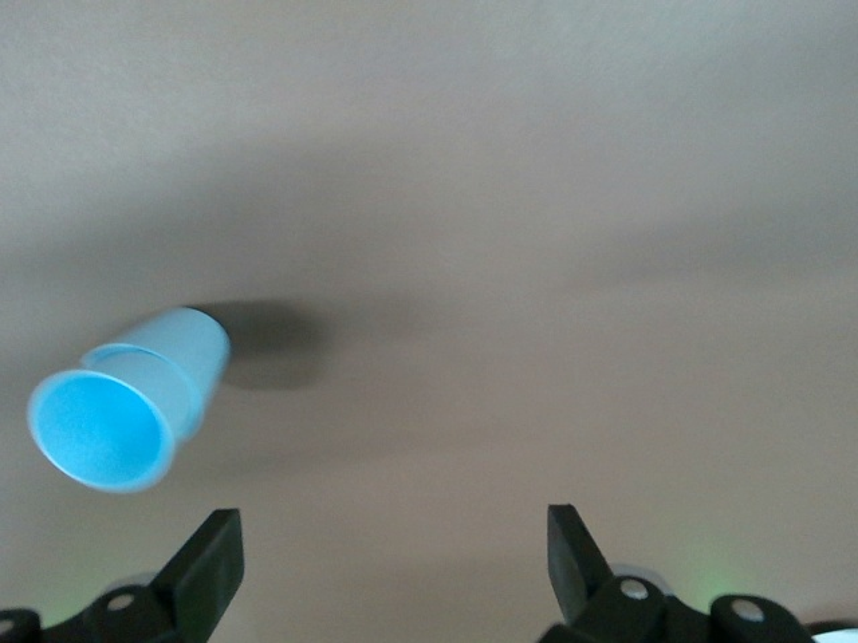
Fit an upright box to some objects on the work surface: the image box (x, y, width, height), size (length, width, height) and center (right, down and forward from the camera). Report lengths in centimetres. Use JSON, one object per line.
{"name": "blue plastic cup", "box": [28, 308, 201, 185], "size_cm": [7.1, 7.0, 13.2], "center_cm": [-17.4, 3.3, 33.5]}

